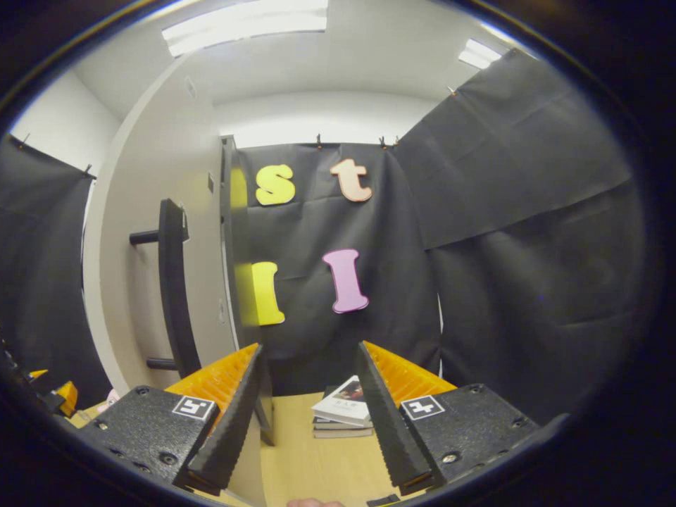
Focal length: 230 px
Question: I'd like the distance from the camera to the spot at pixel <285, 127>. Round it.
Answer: 44 in.

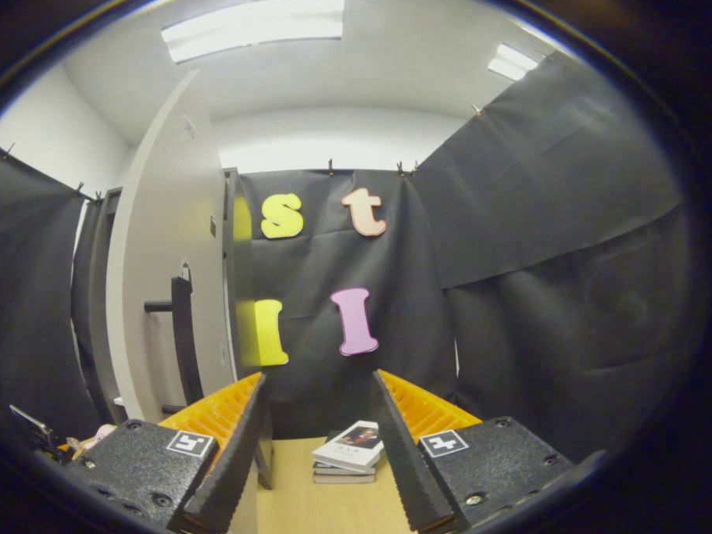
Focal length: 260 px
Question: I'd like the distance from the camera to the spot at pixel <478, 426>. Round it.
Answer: 3 in.

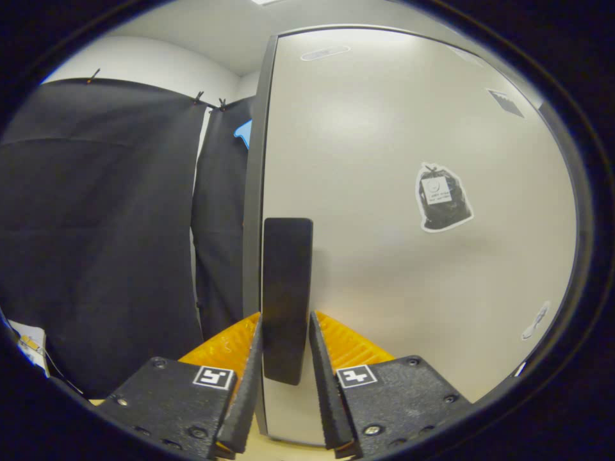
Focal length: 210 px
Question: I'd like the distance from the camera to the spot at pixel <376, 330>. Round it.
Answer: 5 in.

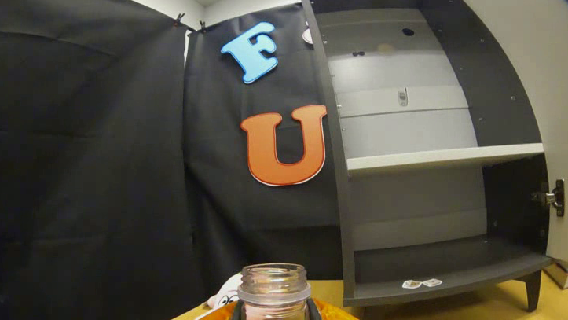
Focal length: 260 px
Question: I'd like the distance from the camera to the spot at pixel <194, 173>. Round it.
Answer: 32 in.

